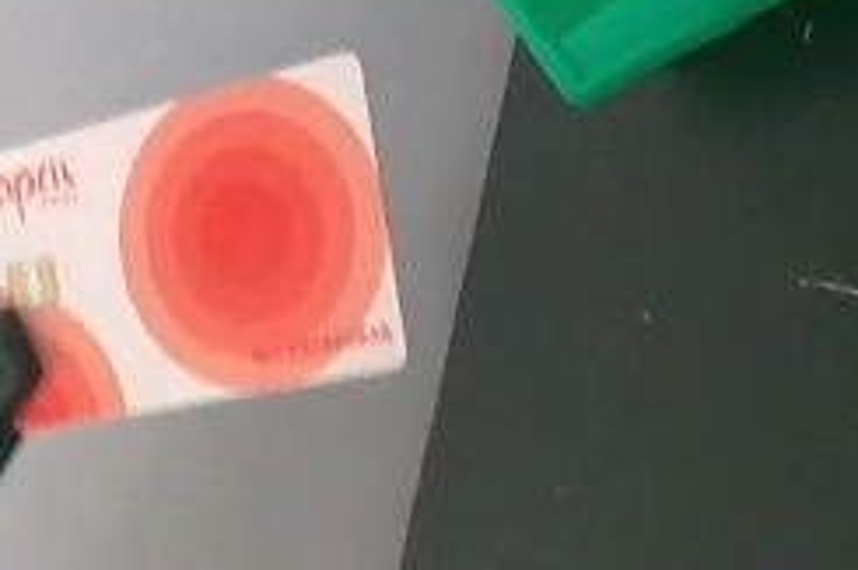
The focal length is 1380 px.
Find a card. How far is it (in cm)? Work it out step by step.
Pixel: (190, 250)
Edge pixels: (163, 108), (215, 400)
Span in the image = sqrt((215 - 163)**2 + (400 - 108)**2) = 297 px
Physical span ~ 5.2 cm
Depth = focal length * physical span / span in the image = 1380 * 5.2 / 297 = 24.2 cm
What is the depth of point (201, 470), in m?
0.74
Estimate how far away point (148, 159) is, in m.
0.24
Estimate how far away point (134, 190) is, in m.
0.24
